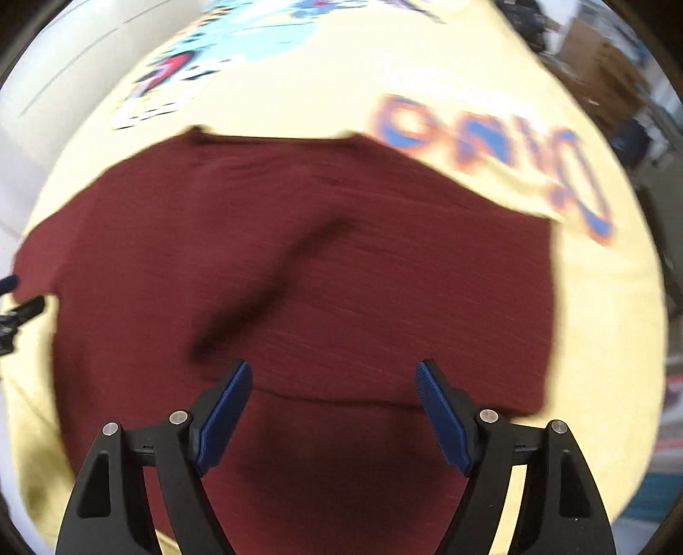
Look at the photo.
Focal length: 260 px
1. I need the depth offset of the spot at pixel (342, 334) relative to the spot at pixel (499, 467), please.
about 0.108 m
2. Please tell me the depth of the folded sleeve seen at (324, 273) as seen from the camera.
about 0.166 m
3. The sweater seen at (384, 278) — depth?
about 0.163 m
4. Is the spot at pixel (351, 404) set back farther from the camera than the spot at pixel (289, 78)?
no
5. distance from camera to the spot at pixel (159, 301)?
about 0.169 m
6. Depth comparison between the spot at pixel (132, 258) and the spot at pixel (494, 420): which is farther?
the spot at pixel (132, 258)
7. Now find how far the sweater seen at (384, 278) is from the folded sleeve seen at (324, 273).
about 0.038 m
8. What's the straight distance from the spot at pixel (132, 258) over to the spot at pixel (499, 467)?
about 0.269 m
